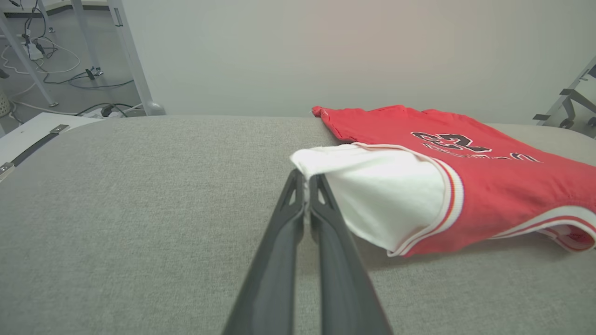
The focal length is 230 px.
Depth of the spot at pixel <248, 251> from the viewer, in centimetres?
19.4 cm
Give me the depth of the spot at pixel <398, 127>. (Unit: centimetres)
37.5 cm
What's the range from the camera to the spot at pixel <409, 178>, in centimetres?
12.9 cm
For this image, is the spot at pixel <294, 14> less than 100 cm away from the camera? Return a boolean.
true
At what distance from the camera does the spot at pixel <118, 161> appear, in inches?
10.4 in
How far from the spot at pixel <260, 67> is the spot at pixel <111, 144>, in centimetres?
35.6 cm
